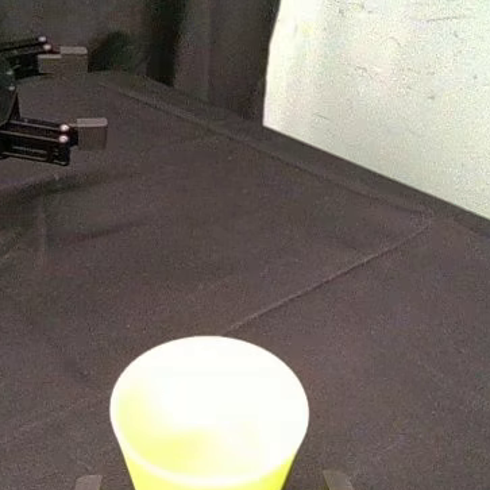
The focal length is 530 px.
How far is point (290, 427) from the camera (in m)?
0.168
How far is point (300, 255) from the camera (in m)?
0.389
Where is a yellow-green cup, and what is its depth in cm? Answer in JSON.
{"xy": [207, 411], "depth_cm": 19.8}
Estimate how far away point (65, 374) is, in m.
0.301
